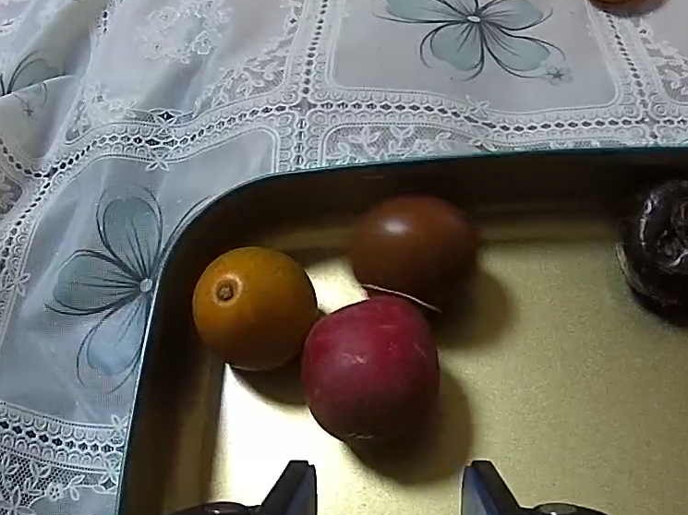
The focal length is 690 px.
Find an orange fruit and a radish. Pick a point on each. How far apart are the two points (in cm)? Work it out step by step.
Orange fruit: at (255, 309), depth ≈ 19.5 cm
Radish: at (370, 369), depth ≈ 18.1 cm
Offset in the image plane ≈ 3.7 cm
Depth offset = 19.5 - 18.1 = 1.4 cm
Distance = √(offset in the image plane² + depth offset²) = √(3.7² + 1.4²) = 4.0 cm
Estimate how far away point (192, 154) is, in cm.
26.2
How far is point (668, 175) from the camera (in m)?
0.211
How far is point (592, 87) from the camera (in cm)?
26.3
